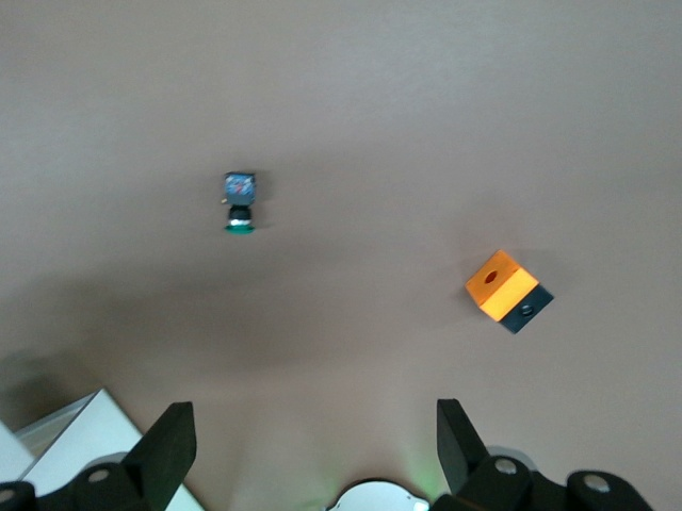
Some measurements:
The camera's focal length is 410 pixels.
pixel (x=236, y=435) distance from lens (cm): 69
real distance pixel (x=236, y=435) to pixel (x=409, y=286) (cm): 39
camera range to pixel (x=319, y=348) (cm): 64
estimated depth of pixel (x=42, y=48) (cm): 50
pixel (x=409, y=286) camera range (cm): 60
